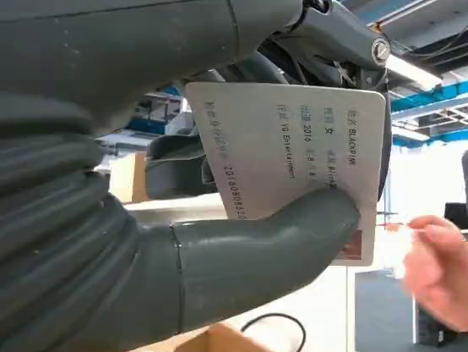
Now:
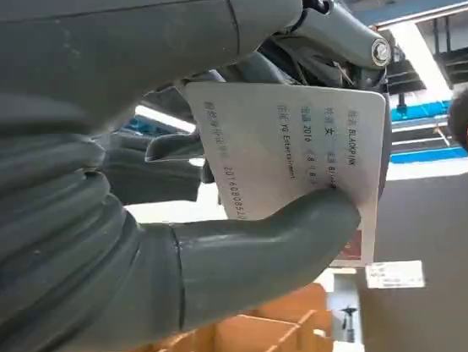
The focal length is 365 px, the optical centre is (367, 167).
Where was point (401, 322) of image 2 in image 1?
out of view
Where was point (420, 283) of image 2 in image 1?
out of view
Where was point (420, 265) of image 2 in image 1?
out of view
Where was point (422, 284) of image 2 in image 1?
out of view
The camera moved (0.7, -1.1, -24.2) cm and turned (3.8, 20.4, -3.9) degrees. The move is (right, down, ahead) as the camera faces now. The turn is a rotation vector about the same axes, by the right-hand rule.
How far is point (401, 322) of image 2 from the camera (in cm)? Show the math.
In image 1: out of view, so can't triangulate
Depth ≈ 40.4 cm
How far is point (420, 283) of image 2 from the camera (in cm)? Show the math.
In image 1: out of view, so can't triangulate
Depth ≈ 39.7 cm
